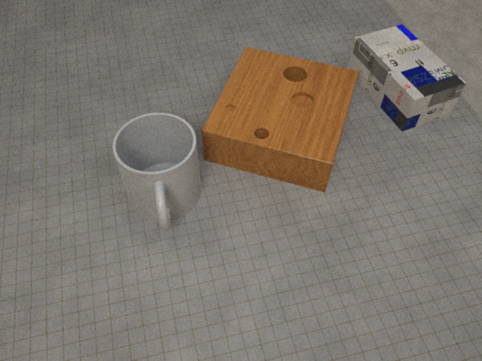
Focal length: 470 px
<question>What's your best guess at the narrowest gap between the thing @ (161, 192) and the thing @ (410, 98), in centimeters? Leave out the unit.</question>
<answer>27.8</answer>
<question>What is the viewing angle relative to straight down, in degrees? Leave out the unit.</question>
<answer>37</answer>
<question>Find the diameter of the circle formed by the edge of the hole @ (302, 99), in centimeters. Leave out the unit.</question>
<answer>2.9</answer>
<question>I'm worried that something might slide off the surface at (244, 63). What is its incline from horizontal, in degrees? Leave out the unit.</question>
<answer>0</answer>
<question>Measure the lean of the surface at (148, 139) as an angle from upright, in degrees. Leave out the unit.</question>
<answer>0</answer>
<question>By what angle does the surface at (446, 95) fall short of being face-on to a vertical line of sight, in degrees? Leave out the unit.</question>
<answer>90</answer>
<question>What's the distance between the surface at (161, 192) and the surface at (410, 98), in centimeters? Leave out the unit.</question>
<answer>33.6</answer>
